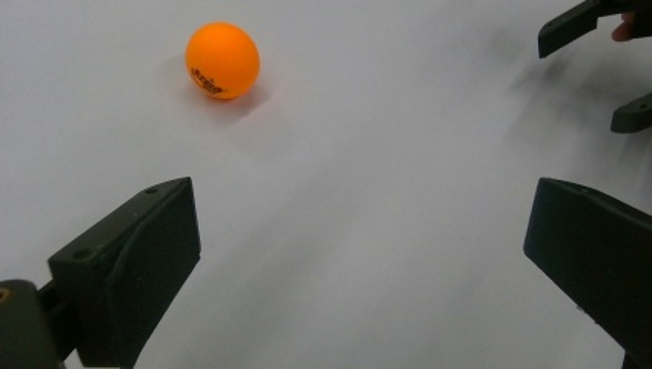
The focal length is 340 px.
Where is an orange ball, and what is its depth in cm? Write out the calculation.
Pixel: (223, 59)
Opposite edges: (222, 23), (222, 97)
Apparent span = 97 - 23 = 74 px
Real span: about 3.8 cm
Distance = focal length * real span / apparent span = 340 * 3.8 / 74 = 17.5 cm
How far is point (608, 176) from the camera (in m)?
0.238
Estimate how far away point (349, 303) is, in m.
0.163
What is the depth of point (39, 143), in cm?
16.7
